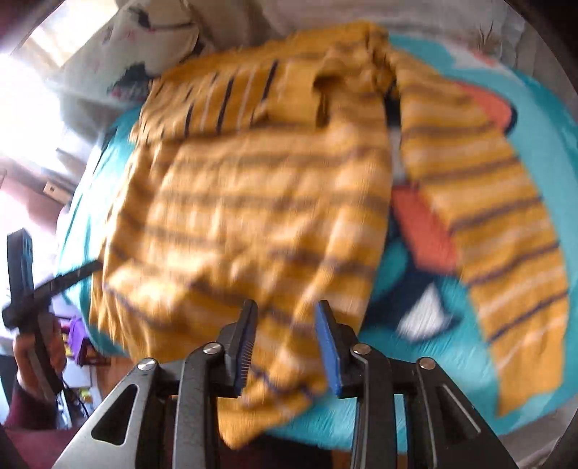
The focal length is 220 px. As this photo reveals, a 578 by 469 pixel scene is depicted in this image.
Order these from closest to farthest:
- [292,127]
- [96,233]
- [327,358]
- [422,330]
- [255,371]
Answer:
[327,358] < [422,330] < [255,371] < [292,127] < [96,233]

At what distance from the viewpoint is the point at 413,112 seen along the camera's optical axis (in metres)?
0.13

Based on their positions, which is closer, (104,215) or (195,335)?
(195,335)

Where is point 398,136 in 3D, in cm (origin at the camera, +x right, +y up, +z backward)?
(9.4, 9.3, -15.1)

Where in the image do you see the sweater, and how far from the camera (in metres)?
[246, 202], 0.173 metres

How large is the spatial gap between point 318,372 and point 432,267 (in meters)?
0.10

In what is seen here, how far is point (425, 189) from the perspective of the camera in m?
0.13

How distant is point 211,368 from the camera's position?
6.6cm

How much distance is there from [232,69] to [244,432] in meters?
0.40

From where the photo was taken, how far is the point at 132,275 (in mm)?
176

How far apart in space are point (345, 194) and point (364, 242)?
0.111 feet

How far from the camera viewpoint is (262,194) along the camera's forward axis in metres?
0.17

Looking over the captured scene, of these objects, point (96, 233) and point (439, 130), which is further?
point (96, 233)

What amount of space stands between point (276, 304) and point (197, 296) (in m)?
0.06

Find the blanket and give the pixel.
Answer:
(538, 123)

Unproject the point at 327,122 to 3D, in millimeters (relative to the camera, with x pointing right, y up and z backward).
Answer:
(35, 108, -167)

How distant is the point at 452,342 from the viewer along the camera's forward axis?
102mm

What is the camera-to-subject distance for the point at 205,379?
0.188 ft

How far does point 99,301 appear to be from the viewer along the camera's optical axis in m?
0.21
